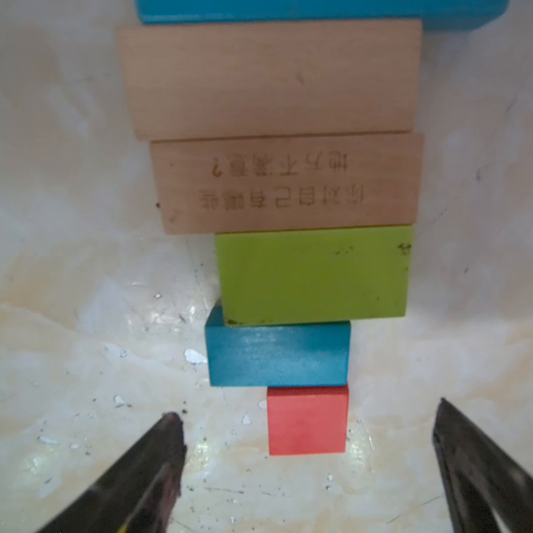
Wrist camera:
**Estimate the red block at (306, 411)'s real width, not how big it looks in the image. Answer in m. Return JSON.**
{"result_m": 0.030}

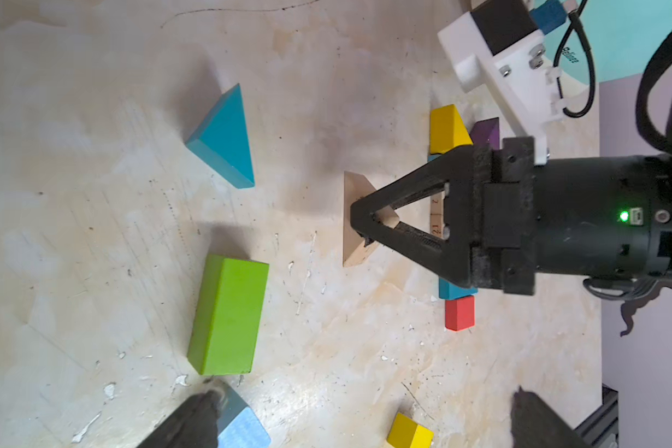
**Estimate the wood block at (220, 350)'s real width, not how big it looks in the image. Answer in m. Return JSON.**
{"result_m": 0.037}

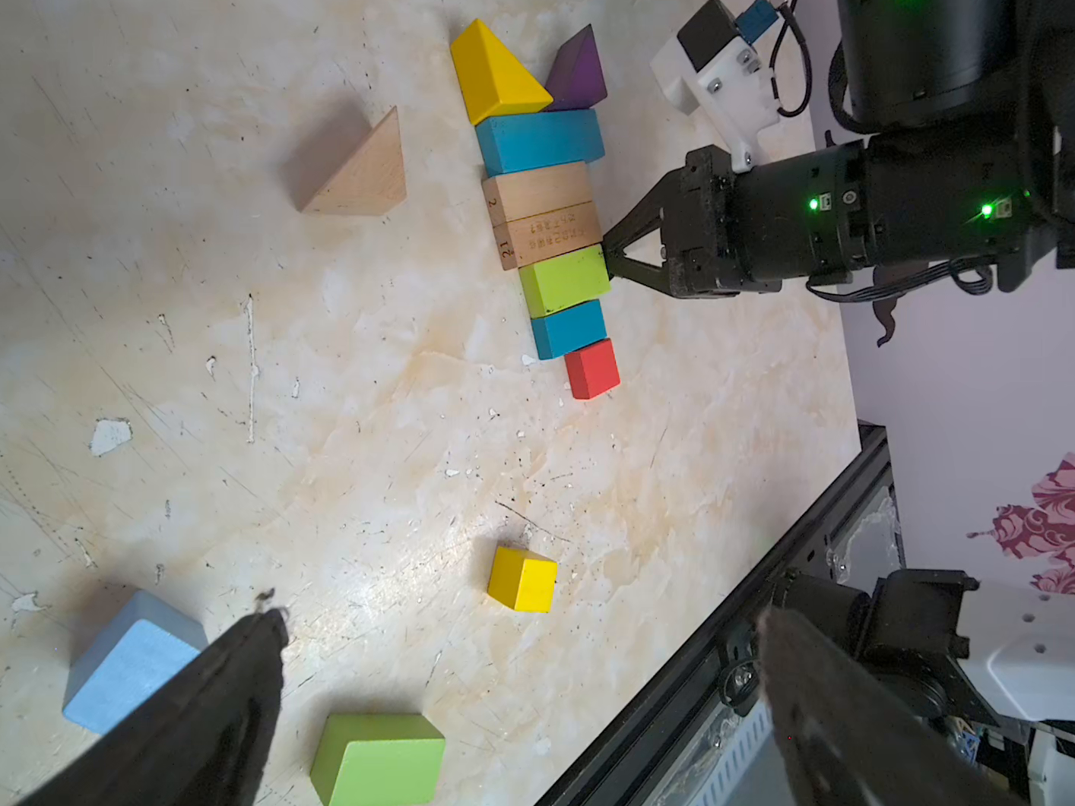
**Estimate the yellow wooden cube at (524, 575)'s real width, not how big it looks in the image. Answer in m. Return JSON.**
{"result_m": 0.034}

